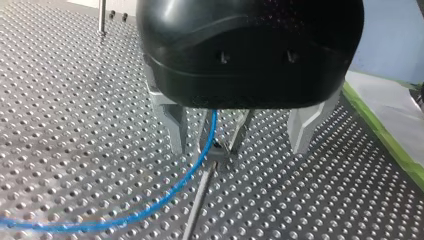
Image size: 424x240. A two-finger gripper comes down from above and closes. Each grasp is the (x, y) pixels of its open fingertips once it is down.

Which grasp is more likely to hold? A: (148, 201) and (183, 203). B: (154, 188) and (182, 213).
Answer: B

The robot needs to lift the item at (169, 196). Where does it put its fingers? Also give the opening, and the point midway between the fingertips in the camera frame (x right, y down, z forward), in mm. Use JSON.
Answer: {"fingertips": [[159, 192], [176, 211]], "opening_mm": 29, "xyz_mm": [-49, 79, 320]}

